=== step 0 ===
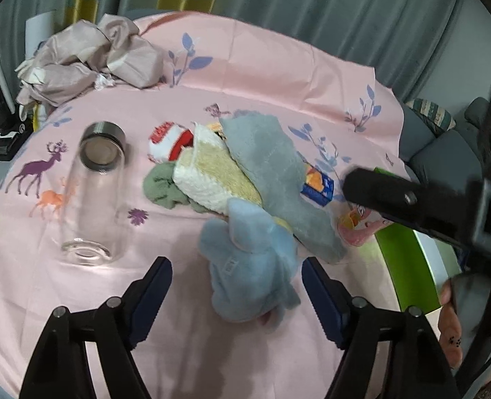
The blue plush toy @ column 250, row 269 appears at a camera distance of 13.9cm.
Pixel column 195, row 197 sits 21.3cm from the camera.
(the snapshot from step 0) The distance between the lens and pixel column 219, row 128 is 32.1cm.
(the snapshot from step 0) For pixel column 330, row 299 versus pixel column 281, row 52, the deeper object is pixel column 281, row 52.
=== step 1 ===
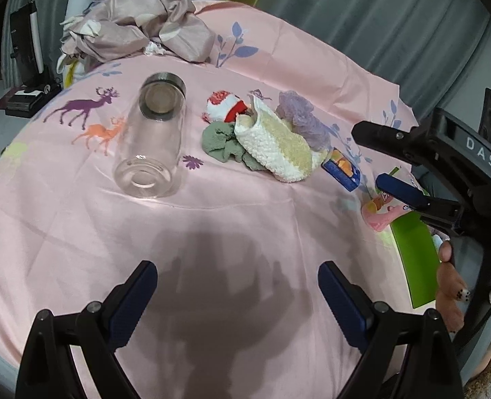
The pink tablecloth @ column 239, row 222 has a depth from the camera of 20.9cm.
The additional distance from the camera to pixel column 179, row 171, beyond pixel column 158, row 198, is 3.0cm.
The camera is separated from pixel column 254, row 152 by 23.2cm.
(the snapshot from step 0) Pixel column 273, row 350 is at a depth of 16.3cm.
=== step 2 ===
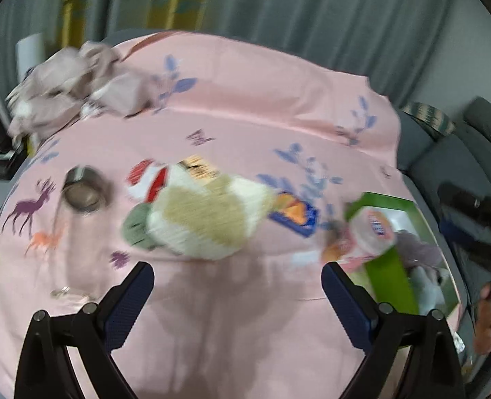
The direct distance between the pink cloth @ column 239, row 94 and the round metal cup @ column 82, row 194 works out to 43.7cm.
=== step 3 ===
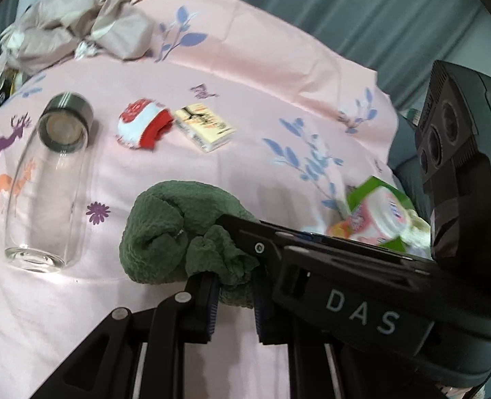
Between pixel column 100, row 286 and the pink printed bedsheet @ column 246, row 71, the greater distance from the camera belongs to the pink printed bedsheet @ column 246, row 71.
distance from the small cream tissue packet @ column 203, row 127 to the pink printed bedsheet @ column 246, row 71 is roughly 31.0cm
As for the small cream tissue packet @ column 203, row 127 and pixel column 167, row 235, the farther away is the small cream tissue packet @ column 203, row 127.
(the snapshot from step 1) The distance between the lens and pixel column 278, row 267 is 19.4cm.
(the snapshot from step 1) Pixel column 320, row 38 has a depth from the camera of 75.3cm.
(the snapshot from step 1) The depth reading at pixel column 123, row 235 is 15.2cm.
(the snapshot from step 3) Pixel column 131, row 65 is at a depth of 29.6cm.
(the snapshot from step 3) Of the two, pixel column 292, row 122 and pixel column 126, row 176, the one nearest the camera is pixel column 126, row 176.
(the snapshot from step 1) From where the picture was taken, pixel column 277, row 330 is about 15.2cm away.
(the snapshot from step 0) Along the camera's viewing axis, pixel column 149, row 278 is 8.6cm out.
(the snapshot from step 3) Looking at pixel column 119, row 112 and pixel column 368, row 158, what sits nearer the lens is pixel column 119, row 112.
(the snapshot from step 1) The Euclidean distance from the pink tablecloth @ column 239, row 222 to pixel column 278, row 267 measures 5.9cm.
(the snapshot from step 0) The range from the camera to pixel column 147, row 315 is 7.3cm.
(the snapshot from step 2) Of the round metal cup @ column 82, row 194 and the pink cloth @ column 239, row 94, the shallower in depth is the round metal cup.
